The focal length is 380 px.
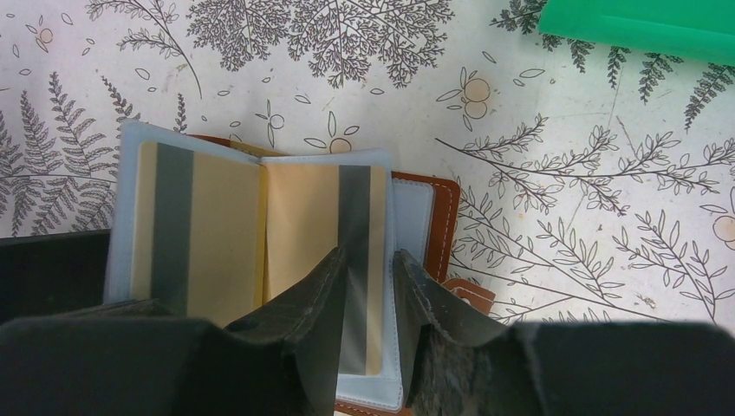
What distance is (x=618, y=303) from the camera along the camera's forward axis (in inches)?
5.63

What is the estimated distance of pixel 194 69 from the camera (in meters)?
0.172

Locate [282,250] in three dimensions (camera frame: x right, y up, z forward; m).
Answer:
(-0.037, -0.016, 0.157)

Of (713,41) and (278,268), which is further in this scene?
(278,268)

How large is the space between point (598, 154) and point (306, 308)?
126mm

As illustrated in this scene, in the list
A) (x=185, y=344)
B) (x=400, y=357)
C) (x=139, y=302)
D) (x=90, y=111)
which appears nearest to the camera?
(x=185, y=344)

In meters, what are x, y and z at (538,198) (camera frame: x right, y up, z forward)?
(0.066, 0.005, 0.147)

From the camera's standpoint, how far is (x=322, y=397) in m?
0.088

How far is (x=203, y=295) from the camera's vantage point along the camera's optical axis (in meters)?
0.124

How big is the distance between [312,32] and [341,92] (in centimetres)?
3.0

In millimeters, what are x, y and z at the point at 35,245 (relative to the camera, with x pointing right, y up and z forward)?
(-124, -12, 137)

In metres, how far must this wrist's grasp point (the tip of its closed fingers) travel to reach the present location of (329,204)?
0.027

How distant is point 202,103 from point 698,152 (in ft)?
0.669

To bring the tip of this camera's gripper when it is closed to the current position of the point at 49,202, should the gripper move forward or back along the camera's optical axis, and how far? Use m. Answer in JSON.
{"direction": "forward", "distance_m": 0.036}

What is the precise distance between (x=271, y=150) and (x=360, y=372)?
102 millimetres

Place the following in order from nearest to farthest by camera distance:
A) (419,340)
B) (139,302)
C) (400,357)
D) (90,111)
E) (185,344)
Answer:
(185,344)
(419,340)
(139,302)
(400,357)
(90,111)

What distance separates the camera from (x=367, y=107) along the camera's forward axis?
158 millimetres

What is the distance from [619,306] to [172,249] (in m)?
0.160

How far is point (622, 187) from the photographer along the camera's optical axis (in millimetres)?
142

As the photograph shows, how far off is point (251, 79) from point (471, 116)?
98 mm

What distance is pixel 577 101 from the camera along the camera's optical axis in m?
0.145

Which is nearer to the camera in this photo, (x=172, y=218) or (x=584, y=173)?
(x=172, y=218)

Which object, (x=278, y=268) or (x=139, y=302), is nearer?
(x=139, y=302)

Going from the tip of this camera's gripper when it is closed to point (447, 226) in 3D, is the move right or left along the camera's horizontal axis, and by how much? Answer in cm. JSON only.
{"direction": "right", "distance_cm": 3.2}

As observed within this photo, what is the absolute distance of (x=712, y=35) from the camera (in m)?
0.107

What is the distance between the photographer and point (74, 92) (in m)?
0.183

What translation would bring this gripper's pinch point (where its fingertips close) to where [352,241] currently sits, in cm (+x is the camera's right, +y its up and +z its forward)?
(-0.7, 0.7, 0.3)
